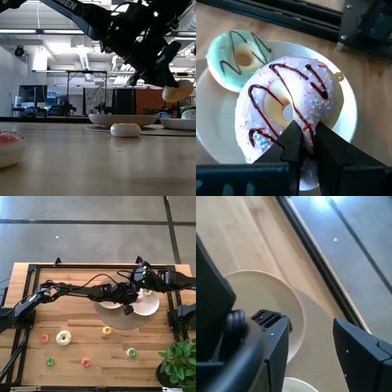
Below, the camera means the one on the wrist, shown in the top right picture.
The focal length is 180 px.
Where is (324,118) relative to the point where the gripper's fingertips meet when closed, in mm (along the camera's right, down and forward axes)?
(7, -8, -11)

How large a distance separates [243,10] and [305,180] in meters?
0.354

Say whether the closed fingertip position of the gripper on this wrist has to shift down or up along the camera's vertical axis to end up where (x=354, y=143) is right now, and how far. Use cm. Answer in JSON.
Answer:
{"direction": "down", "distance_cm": 3.8}

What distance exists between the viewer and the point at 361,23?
1.056ft

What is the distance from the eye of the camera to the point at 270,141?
0.105 m

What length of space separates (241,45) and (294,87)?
162 millimetres

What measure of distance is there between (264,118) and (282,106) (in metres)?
0.014

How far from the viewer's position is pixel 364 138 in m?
0.233

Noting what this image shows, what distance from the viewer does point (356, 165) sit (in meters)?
0.057

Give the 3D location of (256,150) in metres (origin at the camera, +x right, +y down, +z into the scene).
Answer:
(-0.022, 0.031, 0.105)

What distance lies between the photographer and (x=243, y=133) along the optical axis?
0.357 ft

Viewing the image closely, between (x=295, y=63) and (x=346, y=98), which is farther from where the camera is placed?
(x=346, y=98)

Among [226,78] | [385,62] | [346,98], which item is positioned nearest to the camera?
[226,78]

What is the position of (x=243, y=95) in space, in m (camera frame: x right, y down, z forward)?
(-0.034, -0.002, 0.119)

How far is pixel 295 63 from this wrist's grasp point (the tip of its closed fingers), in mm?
43

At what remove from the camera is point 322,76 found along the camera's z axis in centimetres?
10.6

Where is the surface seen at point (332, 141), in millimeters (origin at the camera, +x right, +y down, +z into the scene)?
(17, 19, 77)

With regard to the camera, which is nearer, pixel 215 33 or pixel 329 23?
pixel 215 33

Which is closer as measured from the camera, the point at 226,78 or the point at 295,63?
the point at 295,63

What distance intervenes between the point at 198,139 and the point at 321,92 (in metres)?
0.165

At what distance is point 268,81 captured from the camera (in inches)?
4.45

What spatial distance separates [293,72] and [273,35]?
0.244 m

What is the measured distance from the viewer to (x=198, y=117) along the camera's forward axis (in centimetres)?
19.3

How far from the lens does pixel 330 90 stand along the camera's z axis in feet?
0.340

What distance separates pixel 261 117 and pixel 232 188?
0.074 m

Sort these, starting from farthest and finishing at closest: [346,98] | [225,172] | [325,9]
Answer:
[325,9], [346,98], [225,172]

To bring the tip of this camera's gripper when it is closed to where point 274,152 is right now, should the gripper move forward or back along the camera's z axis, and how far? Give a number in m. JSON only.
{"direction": "back", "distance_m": 0.044}
